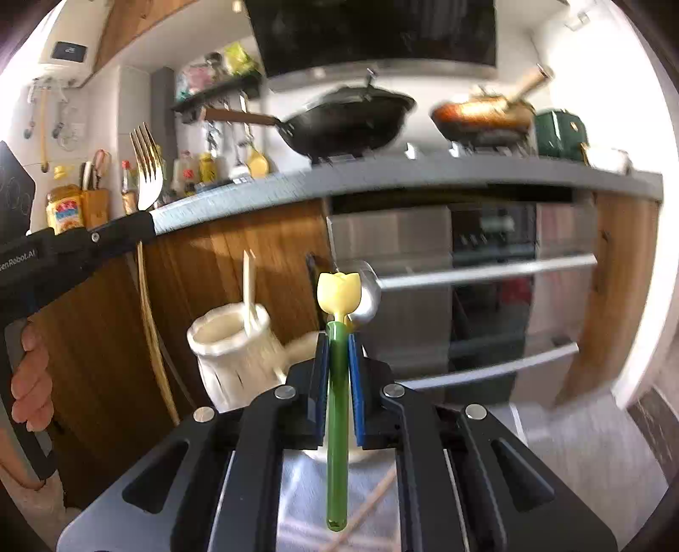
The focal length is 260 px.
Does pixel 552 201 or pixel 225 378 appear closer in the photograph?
pixel 225 378

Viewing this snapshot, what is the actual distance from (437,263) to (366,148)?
344 mm

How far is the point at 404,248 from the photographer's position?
0.418 meters

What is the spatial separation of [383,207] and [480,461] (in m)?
0.424

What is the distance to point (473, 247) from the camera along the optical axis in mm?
405

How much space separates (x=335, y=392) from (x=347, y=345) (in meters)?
0.023

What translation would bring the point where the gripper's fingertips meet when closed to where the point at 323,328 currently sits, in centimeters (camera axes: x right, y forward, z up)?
(-2.4, 33.4, -5.3)

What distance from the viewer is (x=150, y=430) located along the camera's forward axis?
44.0 cm

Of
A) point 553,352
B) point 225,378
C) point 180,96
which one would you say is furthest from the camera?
point 180,96

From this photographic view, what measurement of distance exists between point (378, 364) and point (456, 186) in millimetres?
493

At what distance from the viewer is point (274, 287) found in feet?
1.520

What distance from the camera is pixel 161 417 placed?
0.497m

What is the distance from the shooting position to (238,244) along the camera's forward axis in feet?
1.450

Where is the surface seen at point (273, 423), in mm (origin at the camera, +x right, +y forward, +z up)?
(-18, 65, -41)

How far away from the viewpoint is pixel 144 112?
0.731 m

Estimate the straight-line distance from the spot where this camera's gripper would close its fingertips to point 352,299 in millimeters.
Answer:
28

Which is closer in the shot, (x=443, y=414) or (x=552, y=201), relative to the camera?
(x=443, y=414)

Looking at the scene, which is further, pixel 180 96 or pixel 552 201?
pixel 180 96

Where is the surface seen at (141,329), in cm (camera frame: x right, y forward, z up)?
(-47.3, 49.7, -12.4)

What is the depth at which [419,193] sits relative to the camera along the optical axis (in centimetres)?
46.0

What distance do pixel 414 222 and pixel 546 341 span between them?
43.7cm

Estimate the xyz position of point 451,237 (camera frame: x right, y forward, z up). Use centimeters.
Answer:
(19.3, 40.3, 6.9)

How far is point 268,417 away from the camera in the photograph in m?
0.067

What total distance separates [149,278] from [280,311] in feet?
1.083

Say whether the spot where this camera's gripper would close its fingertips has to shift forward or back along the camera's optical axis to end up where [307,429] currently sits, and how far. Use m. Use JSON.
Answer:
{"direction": "back", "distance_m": 0.063}

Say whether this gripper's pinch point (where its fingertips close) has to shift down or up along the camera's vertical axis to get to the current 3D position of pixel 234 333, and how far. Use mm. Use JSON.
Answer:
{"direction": "down", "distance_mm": 22}

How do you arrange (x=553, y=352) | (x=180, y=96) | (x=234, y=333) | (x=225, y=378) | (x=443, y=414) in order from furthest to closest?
1. (x=180, y=96)
2. (x=553, y=352)
3. (x=234, y=333)
4. (x=225, y=378)
5. (x=443, y=414)
